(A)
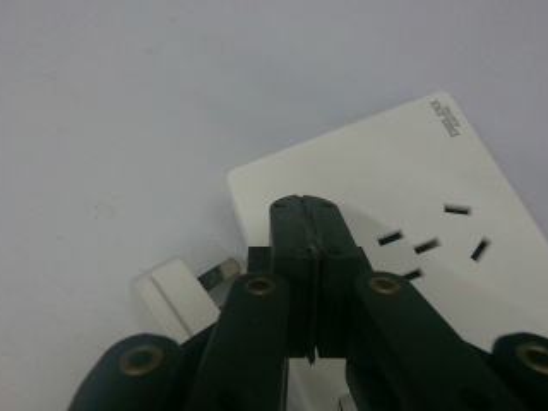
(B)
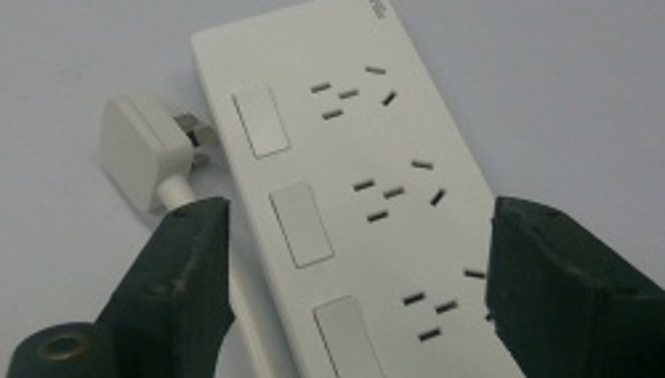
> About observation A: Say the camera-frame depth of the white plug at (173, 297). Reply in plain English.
As far as I can tell, the white plug at (173, 297) is 0.106 metres from the camera.
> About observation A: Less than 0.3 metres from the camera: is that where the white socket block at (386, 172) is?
yes
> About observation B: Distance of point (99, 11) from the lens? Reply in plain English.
The z-distance from the camera to point (99, 11) is 0.263 metres.
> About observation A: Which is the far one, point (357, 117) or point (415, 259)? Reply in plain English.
Of point (357, 117) and point (415, 259), the one sitting further away is point (357, 117).
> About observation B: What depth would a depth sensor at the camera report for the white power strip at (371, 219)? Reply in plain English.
The distance from the camera to the white power strip at (371, 219) is 0.205 metres.
